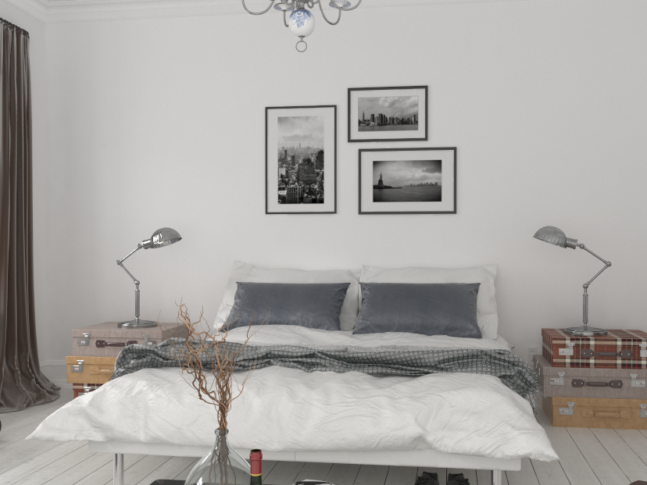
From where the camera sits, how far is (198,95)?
540 cm

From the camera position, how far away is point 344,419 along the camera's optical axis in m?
2.79

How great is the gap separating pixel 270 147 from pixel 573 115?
223cm

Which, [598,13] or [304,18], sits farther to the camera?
[598,13]

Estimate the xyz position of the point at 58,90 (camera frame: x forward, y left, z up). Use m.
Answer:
(5.60, 2.10, 1.20)

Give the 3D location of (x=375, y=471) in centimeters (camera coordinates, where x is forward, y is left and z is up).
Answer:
(340, -26, -113)

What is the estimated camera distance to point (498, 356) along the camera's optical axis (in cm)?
313

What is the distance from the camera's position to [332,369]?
10.6ft

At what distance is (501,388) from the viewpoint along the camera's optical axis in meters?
2.92

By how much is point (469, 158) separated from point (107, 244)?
287cm

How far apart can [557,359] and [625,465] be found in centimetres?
88

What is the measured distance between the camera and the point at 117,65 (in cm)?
552

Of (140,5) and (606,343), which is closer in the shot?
(606,343)

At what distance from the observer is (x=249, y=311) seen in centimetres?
461

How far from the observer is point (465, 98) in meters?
5.03

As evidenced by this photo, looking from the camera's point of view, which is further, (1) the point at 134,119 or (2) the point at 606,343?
(1) the point at 134,119

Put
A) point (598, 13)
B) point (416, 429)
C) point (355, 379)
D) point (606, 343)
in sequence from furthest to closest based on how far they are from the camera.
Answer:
1. point (598, 13)
2. point (606, 343)
3. point (355, 379)
4. point (416, 429)

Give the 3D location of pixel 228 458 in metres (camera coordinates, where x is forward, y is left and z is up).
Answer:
(1.90, 0.26, -0.59)

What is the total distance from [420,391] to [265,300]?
195 centimetres

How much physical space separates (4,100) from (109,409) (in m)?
2.93

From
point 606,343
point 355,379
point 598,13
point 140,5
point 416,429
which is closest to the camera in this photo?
point 416,429

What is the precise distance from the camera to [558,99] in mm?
4910

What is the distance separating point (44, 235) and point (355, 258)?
8.16 feet
